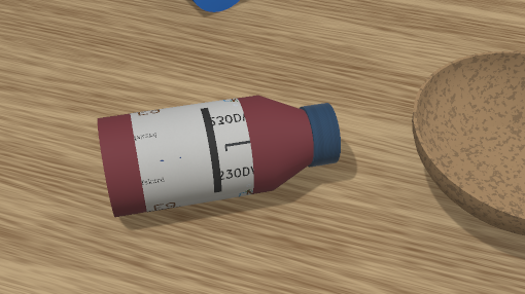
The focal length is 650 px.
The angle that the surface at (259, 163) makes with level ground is 66°.
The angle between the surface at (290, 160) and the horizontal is 76°.
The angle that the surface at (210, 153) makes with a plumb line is 44°.
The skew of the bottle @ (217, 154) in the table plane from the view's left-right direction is 14°.
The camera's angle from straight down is 44°.
